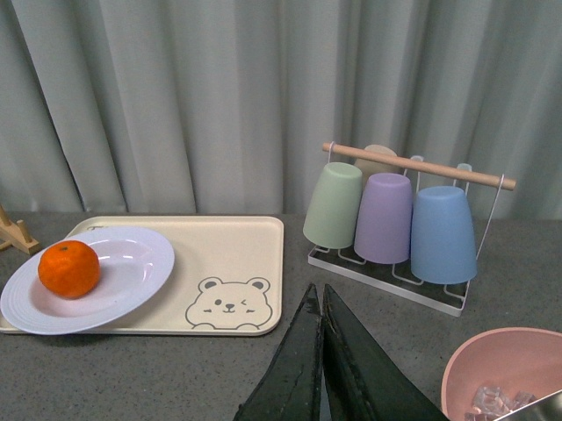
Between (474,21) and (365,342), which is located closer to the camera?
(365,342)

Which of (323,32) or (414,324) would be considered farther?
(323,32)

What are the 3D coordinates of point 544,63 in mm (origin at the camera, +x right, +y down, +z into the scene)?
(407, -234, 535)

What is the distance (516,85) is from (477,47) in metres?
0.103

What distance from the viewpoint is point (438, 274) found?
420mm

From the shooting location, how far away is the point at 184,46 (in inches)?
21.49

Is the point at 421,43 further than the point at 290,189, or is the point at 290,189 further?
the point at 290,189

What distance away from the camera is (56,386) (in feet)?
1.251

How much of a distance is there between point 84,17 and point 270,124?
0.328 metres

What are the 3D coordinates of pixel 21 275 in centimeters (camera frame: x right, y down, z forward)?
(-36.6, 8.6, 48.8)

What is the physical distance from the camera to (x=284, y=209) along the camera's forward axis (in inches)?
27.84

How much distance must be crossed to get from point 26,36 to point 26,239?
0.321 meters

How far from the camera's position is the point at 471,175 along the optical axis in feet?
1.412

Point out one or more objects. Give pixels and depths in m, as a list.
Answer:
- pink bowl (505, 369): 0.326 m
- cup stand (386, 279): 0.509 m

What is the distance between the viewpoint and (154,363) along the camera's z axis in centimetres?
40.2

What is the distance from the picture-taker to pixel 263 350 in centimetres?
41.6

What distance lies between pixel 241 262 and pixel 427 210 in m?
0.290

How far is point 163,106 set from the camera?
0.576 meters
